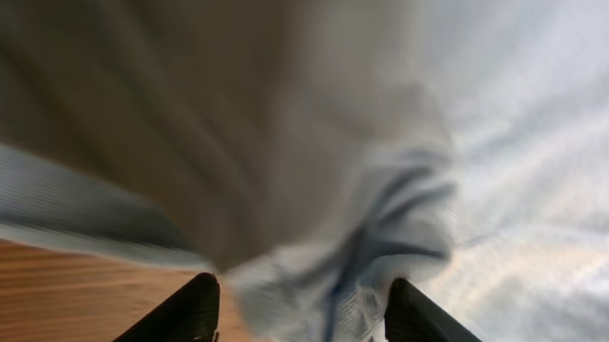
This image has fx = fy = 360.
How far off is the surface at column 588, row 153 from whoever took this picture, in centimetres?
~12.7 cm.

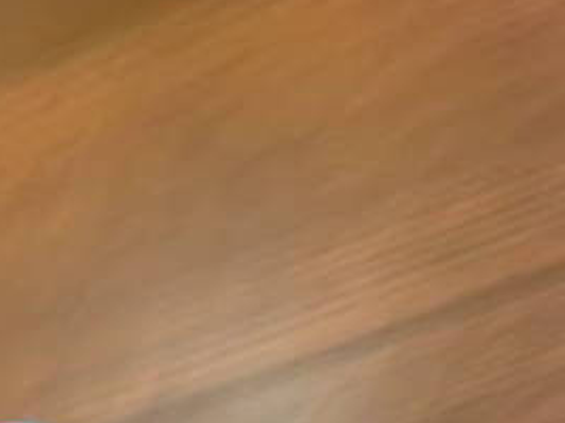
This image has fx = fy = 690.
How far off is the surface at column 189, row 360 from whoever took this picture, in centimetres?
~24.7 cm.

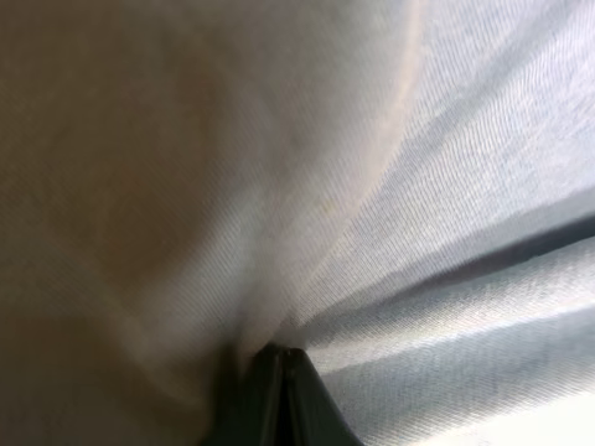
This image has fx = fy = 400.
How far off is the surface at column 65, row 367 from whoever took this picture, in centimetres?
~8.3 cm.

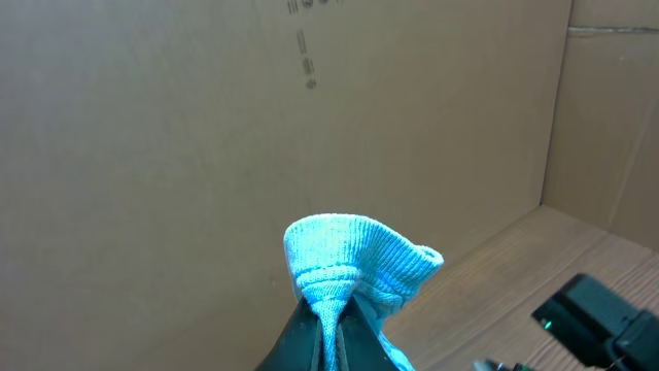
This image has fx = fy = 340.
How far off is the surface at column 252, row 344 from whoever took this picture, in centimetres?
~60.8 cm.

